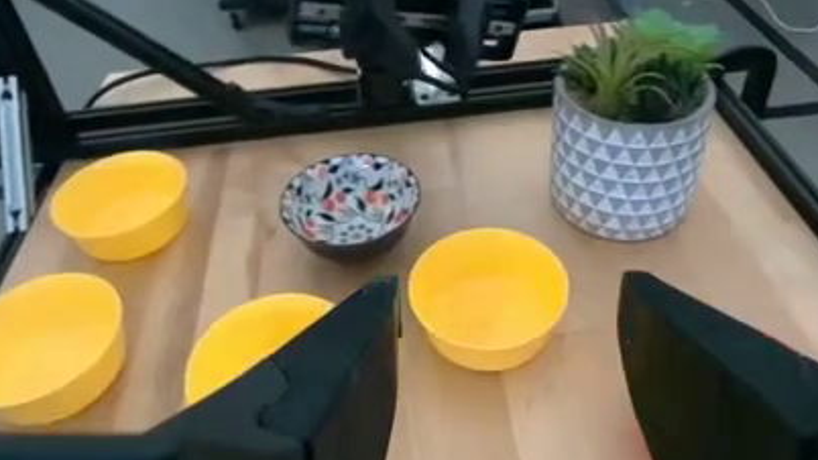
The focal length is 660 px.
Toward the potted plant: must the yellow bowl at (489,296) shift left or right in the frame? right
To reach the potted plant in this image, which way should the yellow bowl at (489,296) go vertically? up
